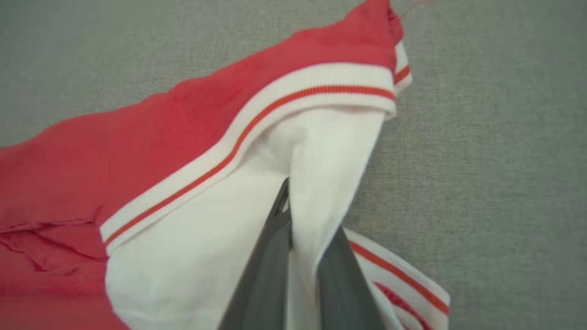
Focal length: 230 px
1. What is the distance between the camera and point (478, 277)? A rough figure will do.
From the lens, point (478, 277) is about 11 centimeters away.
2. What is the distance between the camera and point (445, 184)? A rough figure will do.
From the lens, point (445, 184) is about 12 centimeters away.
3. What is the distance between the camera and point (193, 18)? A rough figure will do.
From the lens, point (193, 18) is about 19 centimeters away.
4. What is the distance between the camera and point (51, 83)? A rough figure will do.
From the lens, point (51, 83) is about 19 centimeters away.
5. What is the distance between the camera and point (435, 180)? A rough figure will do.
From the lens, point (435, 180) is about 12 centimeters away.
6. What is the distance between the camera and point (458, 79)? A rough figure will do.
From the lens, point (458, 79) is about 14 centimeters away.
